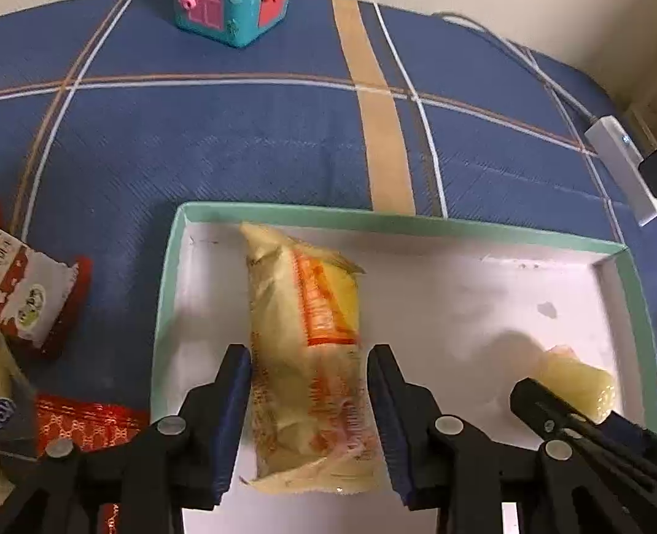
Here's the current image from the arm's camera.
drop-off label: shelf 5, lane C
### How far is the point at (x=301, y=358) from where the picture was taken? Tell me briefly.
4.4 inches or so.

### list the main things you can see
packets, tray, striped cloth, gripper jaws, pale yellow lump, white plug block, teal toy-like item

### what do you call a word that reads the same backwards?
a palindrome

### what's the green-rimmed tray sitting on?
a blue striped cloth

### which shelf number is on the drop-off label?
The label says shelf 5.

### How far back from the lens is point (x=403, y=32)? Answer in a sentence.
It's 11.6 inches away.

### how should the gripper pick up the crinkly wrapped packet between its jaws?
Close gently around the middle and lift slowly so the wrapper doesn't tear or the contents get crushed.

